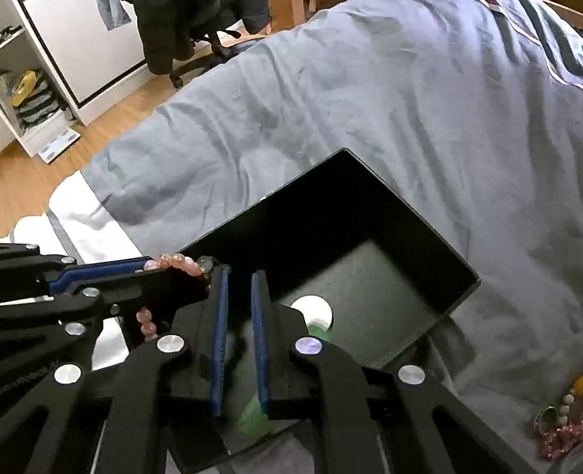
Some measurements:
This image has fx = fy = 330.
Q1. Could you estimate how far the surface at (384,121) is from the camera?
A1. 27.8 centimeters

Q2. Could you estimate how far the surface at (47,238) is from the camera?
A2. 22.7 centimeters

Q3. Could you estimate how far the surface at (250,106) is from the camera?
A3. 28.7 centimeters

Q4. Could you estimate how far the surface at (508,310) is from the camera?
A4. 18.4 centimeters

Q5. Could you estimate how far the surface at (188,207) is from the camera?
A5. 25.7 centimeters

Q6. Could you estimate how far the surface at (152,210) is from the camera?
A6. 25.3 centimeters

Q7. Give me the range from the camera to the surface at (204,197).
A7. 26.1 centimeters

